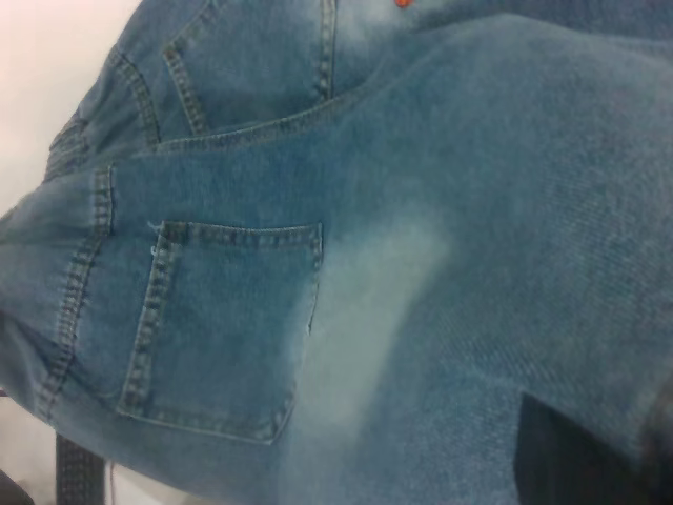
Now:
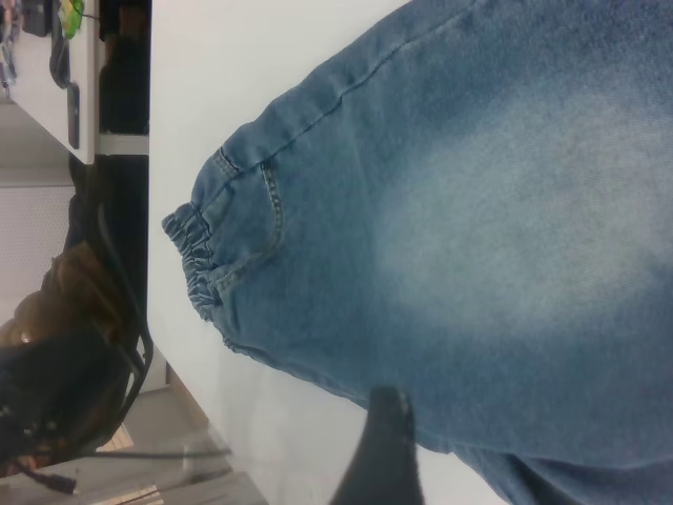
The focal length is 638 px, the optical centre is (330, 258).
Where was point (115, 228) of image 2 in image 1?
out of view
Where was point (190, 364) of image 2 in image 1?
out of view
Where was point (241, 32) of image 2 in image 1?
out of view
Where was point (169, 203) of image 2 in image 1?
out of view
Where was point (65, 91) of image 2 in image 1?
out of view
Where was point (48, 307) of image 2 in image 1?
out of view
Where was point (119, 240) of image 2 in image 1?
out of view
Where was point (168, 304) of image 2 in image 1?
out of view
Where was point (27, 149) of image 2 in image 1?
out of view
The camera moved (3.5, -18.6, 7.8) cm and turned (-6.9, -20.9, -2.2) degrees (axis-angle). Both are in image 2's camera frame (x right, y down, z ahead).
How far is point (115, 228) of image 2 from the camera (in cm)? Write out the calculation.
In image 1: out of view, so can't triangulate
Estimated depth: about 190.9 cm
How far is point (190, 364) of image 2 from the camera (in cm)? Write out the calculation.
In image 1: out of view, so can't triangulate
Estimated depth: about 69.5 cm
